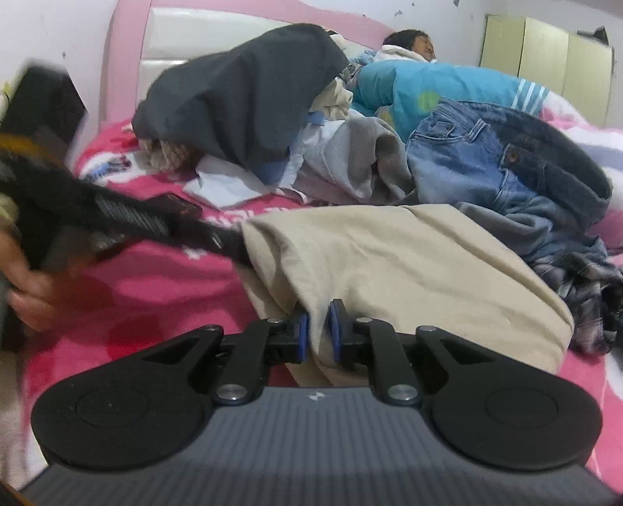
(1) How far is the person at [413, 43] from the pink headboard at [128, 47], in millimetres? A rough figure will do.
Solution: 1122mm
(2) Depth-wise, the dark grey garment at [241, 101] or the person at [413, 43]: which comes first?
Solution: The dark grey garment
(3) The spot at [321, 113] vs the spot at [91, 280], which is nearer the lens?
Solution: The spot at [91, 280]
